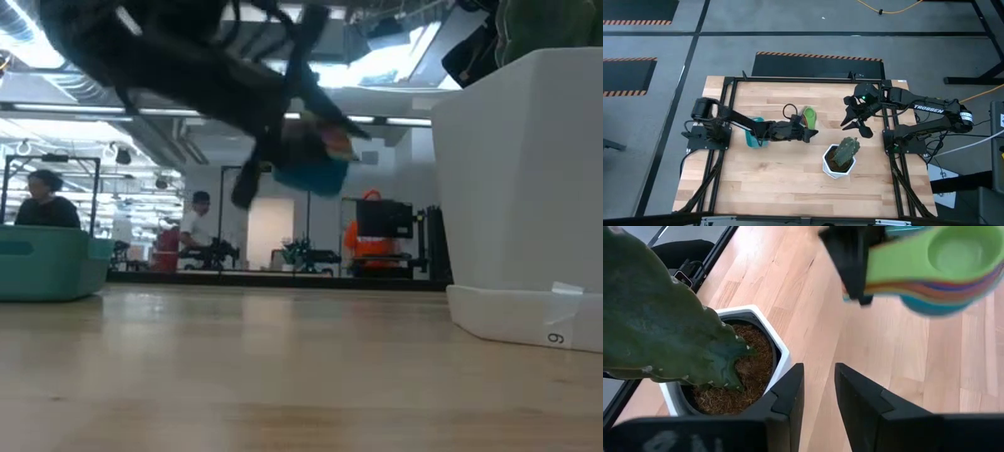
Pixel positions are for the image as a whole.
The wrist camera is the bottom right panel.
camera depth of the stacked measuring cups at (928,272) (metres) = 0.175
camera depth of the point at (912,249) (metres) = 0.180
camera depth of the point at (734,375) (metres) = 0.196
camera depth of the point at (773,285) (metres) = 0.421
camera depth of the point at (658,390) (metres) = 0.355
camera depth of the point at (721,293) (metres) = 0.432
